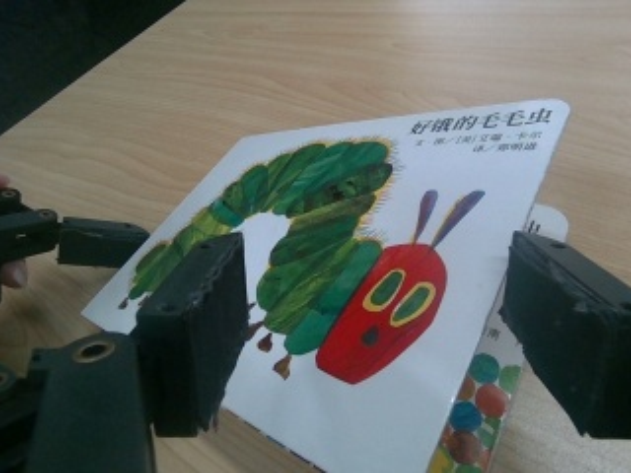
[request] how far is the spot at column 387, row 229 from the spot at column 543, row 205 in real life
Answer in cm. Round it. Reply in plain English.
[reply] Estimated: 8 centimetres.
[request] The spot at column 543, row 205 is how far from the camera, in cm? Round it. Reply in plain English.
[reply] I'd estimate 17 centimetres.
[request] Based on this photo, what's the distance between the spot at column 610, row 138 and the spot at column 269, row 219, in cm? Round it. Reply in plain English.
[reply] roughly 16 centimetres
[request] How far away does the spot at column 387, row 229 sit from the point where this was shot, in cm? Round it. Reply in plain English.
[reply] Around 13 centimetres.
